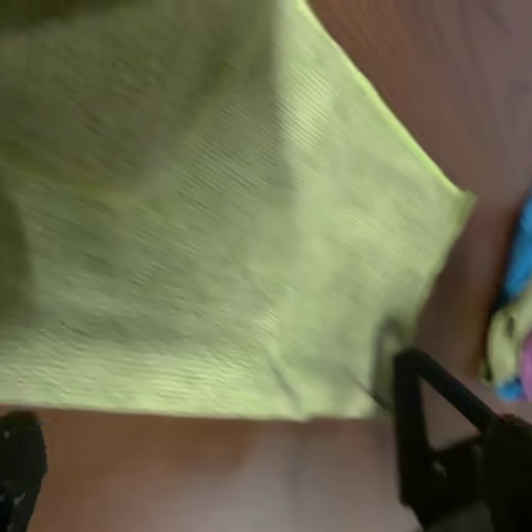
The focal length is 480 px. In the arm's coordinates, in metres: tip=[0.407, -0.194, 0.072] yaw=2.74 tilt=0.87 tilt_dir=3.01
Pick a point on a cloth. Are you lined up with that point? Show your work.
Cloth: pixel (121, 222)
Spot straight below the gripper: (57, 331)
Error right in the image ≈ 0.025 m
Error up in the image ≈ 0.031 m
Image right, in the arm's axes = (cos(yaw), sin(yaw)) = (cos(2.74), sin(2.74)) = (-0.920, 0.391)
Image up, in the arm's axes = (-sin(yaw), cos(yaw)) = (-0.391, -0.920)
Move = error right × image right + error up × image up = 0.025 × (-0.920, 0.391) + 0.031 × (-0.391, -0.920) = (-0.035, -0.019) m
Goal = tip + move = (0.407, -0.194) + (-0.035, -0.019) = (0.372, -0.213) m
Length of the move = √((-0.035)² + (-0.019)²) = 0.040 m
Lined up (within 0.02 m)? 0.040 ≥ 0.02, so no
